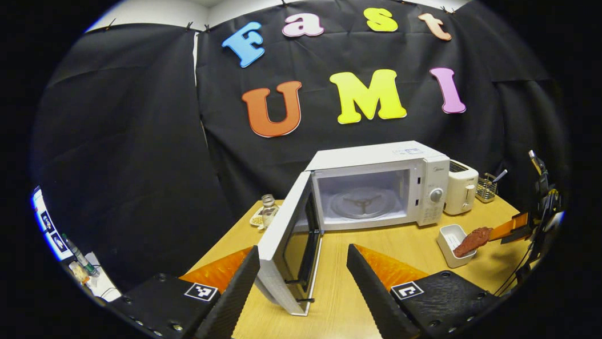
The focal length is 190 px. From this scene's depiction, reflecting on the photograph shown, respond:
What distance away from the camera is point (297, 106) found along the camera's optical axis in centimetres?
79.0

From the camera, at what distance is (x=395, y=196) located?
0.558 m

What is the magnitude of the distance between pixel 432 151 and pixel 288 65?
0.744 metres

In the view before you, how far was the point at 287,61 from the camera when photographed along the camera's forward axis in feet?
2.426

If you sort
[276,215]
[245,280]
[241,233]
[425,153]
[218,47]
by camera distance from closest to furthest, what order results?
1. [245,280]
2. [276,215]
3. [425,153]
4. [241,233]
5. [218,47]

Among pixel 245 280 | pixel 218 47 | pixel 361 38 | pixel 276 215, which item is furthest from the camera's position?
pixel 218 47

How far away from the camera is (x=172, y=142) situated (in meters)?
0.674

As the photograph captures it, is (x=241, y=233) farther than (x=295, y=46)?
No

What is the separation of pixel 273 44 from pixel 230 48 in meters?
0.249

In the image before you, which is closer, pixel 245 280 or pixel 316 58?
pixel 245 280

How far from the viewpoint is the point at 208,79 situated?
758mm

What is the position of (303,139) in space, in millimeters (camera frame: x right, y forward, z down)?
(12, 824, -157)

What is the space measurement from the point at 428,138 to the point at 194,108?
115.7cm

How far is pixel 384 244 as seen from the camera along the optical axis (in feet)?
1.354

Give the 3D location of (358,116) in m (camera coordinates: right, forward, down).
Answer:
(0.260, 0.769, -0.271)

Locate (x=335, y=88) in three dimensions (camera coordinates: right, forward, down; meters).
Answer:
(0.157, 0.751, -0.422)

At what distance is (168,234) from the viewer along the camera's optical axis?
63.4cm

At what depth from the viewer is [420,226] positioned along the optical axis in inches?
17.06

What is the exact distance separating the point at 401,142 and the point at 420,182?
0.257 metres

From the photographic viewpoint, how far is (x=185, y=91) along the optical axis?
0.688m

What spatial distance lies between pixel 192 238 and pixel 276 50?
1.144m

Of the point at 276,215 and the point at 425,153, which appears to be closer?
the point at 276,215

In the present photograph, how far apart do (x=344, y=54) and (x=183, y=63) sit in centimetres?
81.8
